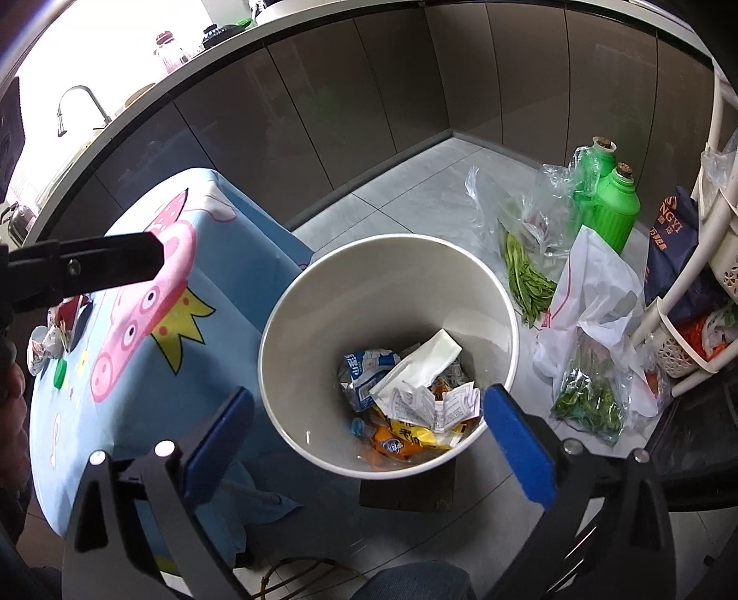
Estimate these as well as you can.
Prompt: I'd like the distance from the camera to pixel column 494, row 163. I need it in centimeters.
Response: About 102.4 cm.

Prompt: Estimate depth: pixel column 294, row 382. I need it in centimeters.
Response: It's about 25.0 cm away.

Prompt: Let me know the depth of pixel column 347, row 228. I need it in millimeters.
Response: Around 1018 mm.

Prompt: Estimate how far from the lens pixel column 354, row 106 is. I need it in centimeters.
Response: Roughly 88.3 cm from the viewpoint.

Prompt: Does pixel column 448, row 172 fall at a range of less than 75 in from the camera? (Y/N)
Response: Y

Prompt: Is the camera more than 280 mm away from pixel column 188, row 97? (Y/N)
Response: Y

